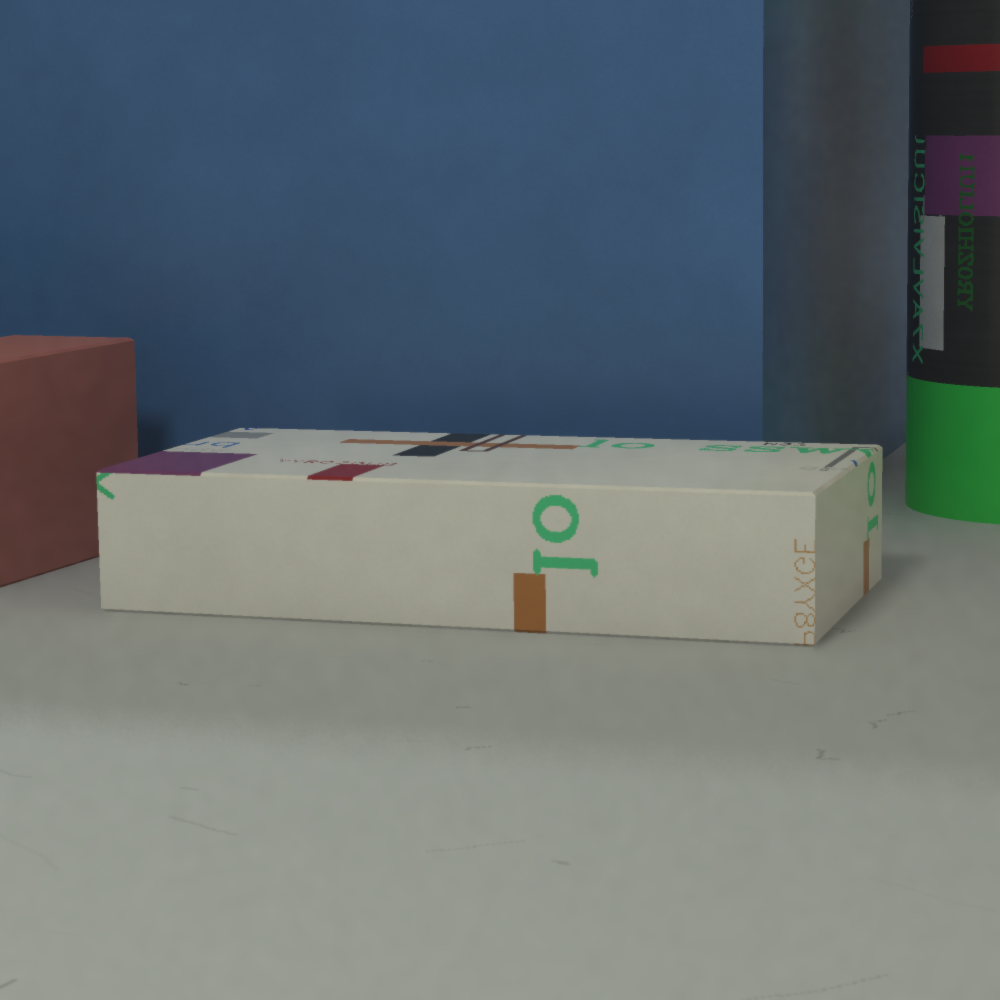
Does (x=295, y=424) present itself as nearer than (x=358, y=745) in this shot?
No

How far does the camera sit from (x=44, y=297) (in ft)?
2.589

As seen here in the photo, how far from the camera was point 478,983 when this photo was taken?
0.373 meters

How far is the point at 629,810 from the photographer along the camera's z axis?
0.463 meters

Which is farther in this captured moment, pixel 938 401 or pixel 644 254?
pixel 938 401

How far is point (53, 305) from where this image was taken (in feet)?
2.587

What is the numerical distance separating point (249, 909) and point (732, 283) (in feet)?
1.159

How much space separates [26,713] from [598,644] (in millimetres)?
136

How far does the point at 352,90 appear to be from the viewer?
750mm

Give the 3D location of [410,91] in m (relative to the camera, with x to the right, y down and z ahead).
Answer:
(-0.025, -0.115, 0.744)

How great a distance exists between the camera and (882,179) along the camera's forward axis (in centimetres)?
89.6

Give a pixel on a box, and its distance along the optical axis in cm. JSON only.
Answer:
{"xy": [498, 533], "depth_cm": 61.9}

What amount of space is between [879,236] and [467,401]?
0.677ft

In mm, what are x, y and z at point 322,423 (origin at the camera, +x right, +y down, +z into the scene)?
(-52, -22, 767)

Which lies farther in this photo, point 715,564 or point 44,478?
point 44,478

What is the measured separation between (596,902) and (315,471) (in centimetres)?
24.7

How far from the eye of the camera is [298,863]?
43.3 centimetres

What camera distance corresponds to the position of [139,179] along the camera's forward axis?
0.774 meters
